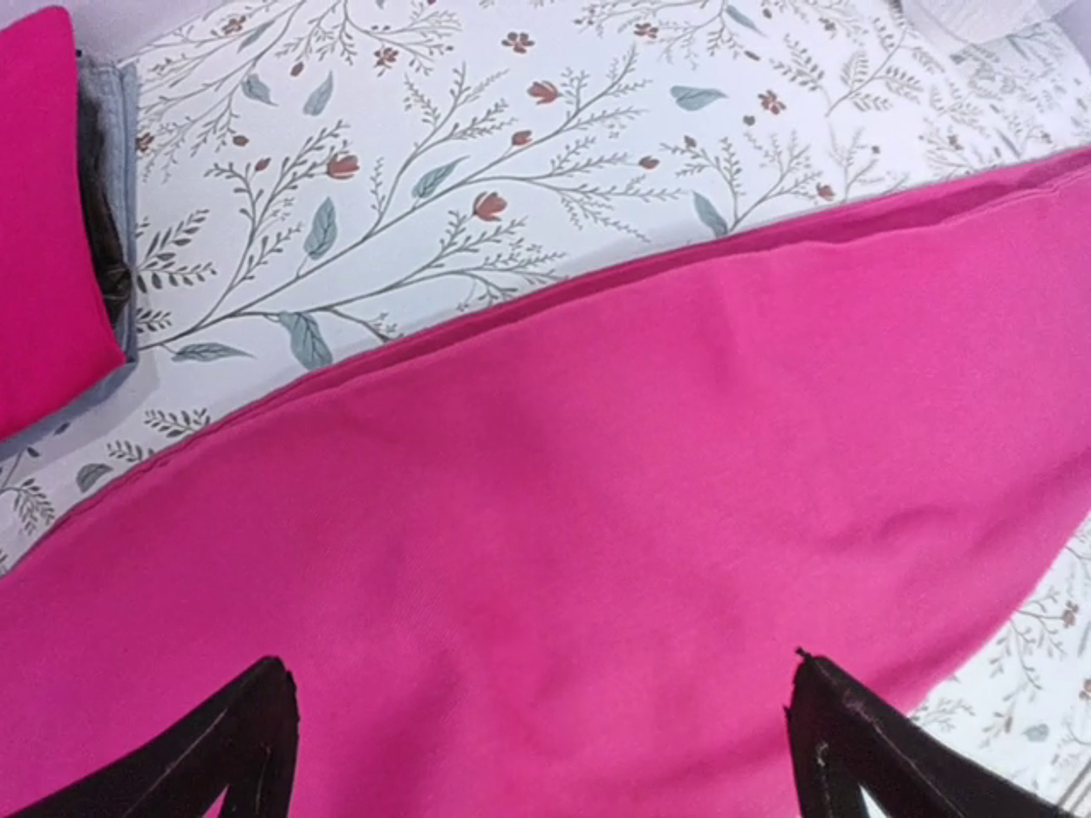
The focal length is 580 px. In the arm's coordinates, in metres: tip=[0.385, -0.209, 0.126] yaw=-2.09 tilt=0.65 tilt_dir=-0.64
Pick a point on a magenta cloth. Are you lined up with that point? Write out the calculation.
Magenta cloth: at (536, 541)
Spot straight below the gripper: (515, 605)
Error right in the picture ≈ 0.007 m
Error up in the picture ≈ 0.024 m
Picture right, in the arm's axes = (cos(yaw), sin(yaw)) = (cos(-2.09), sin(-2.09)) = (-0.496, -0.868)
Picture up, in the arm's axes = (-sin(yaw), cos(yaw)) = (0.868, -0.496)
Move = error right * picture right + error up * picture up = 0.007 * (-0.496, -0.868) + 0.024 * (0.868, -0.496) = (0.017, -0.018) m
New position = tip + move = (0.385, -0.209) + (0.017, -0.018) = (0.402, -0.227) m
Length of the move = sqrt(0.017^2 + (-0.018)^2) = 0.025 m
Lined up (within 0.02 m)? 0.025 >= 0.02, so no
